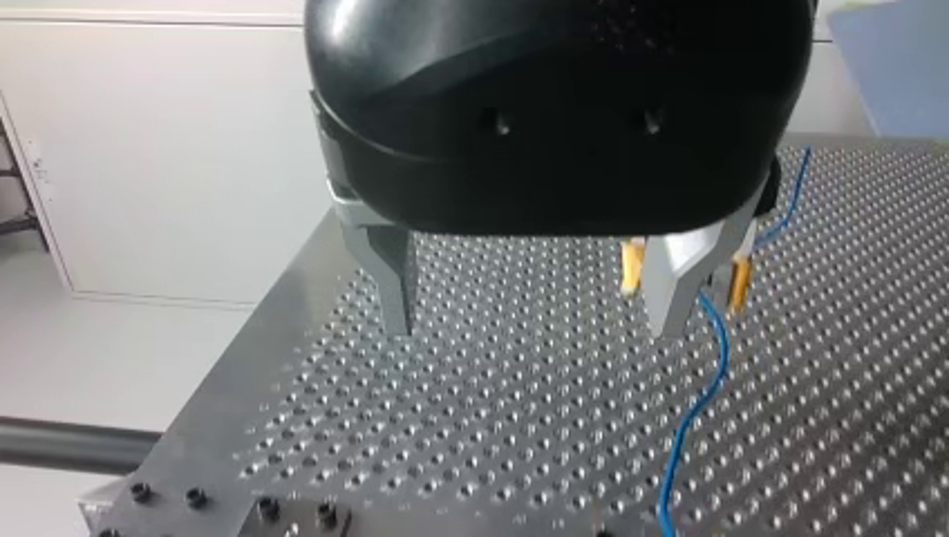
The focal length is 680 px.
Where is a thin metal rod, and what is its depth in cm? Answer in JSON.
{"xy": [63, 446], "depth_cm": 43.5}
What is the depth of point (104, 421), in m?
1.365
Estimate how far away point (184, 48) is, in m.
1.392
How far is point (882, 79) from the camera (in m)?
1.088
